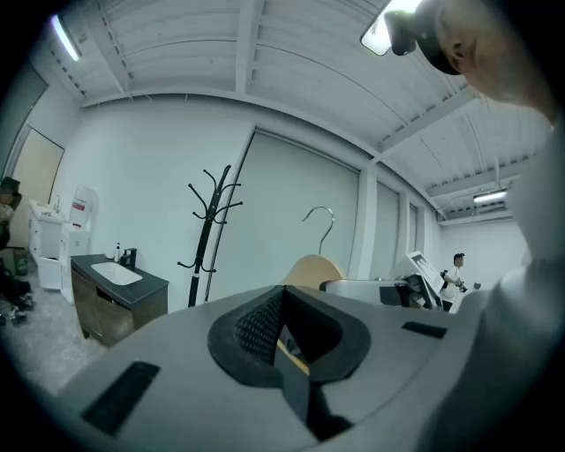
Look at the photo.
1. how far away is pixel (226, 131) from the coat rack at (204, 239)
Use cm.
115cm.
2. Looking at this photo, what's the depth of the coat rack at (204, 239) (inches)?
30in.
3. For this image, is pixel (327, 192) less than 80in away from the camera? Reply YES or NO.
YES.
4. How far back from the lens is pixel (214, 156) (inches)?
44in.
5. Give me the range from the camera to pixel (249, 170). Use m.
1.36m.
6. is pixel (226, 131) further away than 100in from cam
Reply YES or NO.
NO.
